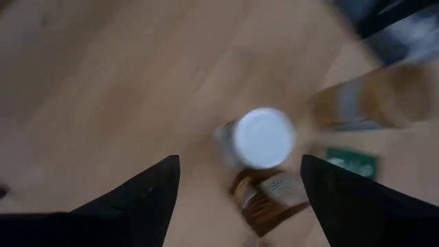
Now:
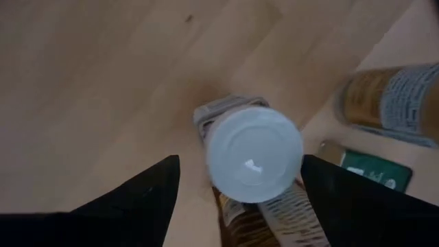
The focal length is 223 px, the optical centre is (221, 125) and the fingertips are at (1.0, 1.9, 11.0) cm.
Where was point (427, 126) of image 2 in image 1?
[367, 112]
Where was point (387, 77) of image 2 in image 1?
[338, 89]
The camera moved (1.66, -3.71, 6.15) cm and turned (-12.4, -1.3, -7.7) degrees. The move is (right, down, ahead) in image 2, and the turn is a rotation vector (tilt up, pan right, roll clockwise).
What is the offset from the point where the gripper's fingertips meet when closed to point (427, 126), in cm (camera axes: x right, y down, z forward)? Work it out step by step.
In image 1: (367, 112)
Lens distortion: small
Without the rotation = (367, 112) rotated by (12.4, 1.3, 7.7) degrees = (382, 83)
Parallax in x = 382 - 427 = -45 px
Pixels from centre = 382 - 221 = 161 px
Depth = (focal length * move right - pixels from centre * move ahead) / parallax = (223 * 1.66 - 161 * 6.15) / (-45) = (370.18 - 990.15) / (-45) = -619.97 / (-45) = 13.8 cm
Right of the camera: about 13.0 cm
Down from the camera: about 0.1 cm
From the fingertips = (right, down, depth) - fingertips = (13.0, 0.1, 13.8) - (1.0, 1.9, 11.0) = (12.0, -1.8, 2.8) cm
Between the fingers? no
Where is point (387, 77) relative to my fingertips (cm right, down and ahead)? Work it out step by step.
In image 1: (338, 89)
Lens distortion: small
Without the rotation = (338, 89) rotated by (12.4, 1.3, 7.7) degrees = (358, 54)
Parallax in x = 358 - 387 = -29 px
Pixels from centre = 358 - 221 = 137 px
Depth = (focal length * move right - pixels from centre * move ahead) / parallax = (223 * 1.66 - 137 * 6.15) / (-29) = (370.18 - 842.55) / (-29) = -472.37 / (-29) = 16.3 cm
Right of the camera: about 12.3 cm
Down from the camera: about -3.6 cm
From the fingertips = (right, down, depth) - fingertips = (12.3, -3.6, 16.3) - (1.0, 1.9, 11.0) = (11.3, -5.5, 5.3) cm
Between the fingers? no
